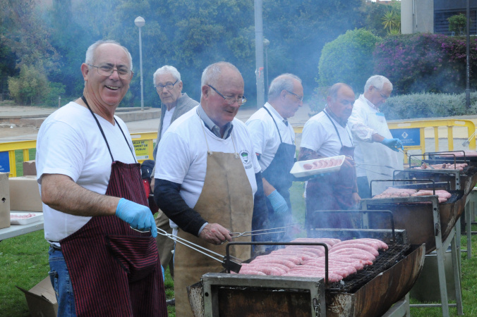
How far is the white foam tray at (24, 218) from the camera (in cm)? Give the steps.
Edge pixels: (10, 218), (42, 218)
Real span ≈ 26.7 cm
Span in pixels = 42 − 10 = 32 px
Focal length ≈ 500 px
Distance from the camera = focal length × real span / span in pixels = 500 × 26.7 / 32 = 417.2 cm
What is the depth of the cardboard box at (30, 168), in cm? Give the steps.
Edge pixels: (29, 160), (29, 175)
Real span ≈ 16.4 cm
Span in pixels = 175 − 160 = 15 px
Distance from the camera = focal length × real span / span in pixels = 500 × 16.4 / 15 = 546.7 cm
